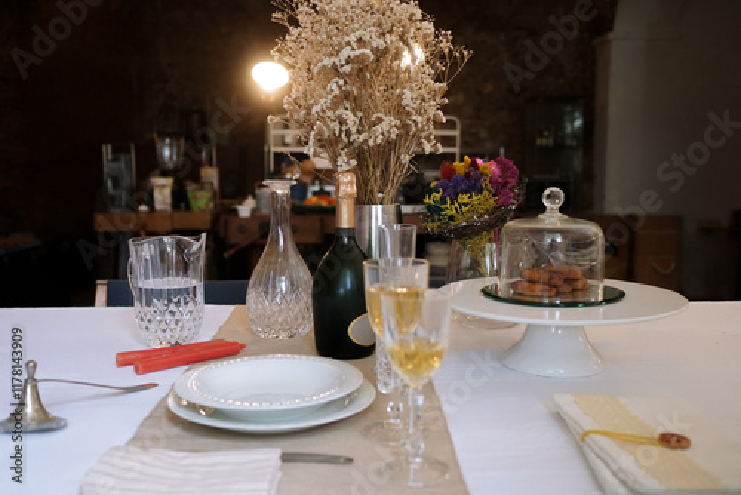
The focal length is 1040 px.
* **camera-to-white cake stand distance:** 4.9 feet
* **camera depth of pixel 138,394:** 4.7 feet
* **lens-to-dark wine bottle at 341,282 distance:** 5.3 feet
